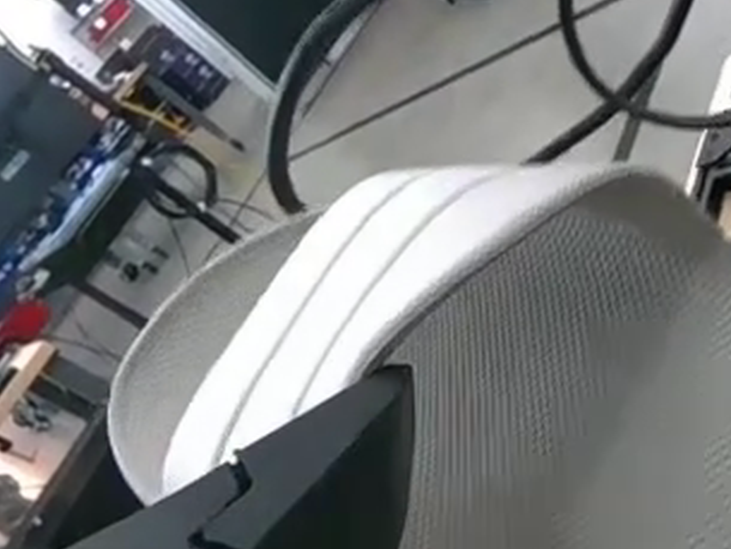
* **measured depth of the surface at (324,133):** 15.8 feet
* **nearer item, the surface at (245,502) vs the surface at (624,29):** the surface at (245,502)
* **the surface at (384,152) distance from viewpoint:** 12.8 feet
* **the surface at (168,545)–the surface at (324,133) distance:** 15.9 feet
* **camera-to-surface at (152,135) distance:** 9.7 feet
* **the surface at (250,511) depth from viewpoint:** 0.2 feet
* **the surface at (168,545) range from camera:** 0.2 feet
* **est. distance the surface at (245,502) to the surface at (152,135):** 9.9 feet
